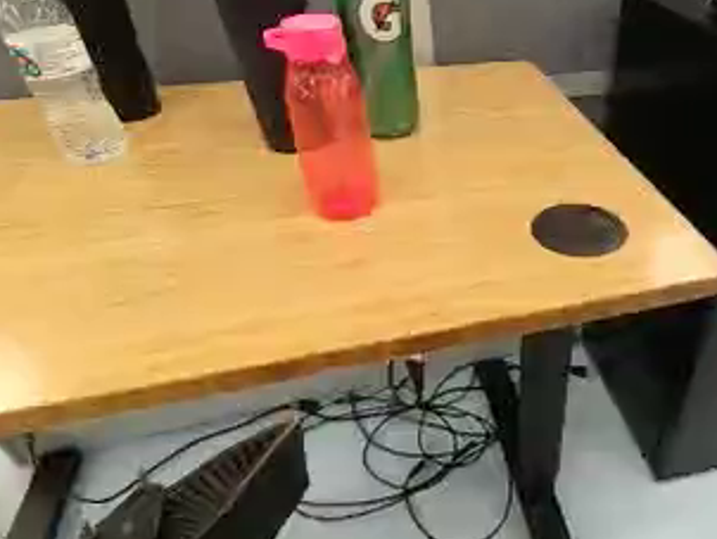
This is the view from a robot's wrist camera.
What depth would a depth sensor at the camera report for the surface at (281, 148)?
74 centimetres
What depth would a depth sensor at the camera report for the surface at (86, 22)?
79 centimetres
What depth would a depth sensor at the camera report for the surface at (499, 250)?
53 centimetres
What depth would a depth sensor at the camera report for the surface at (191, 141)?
79 centimetres
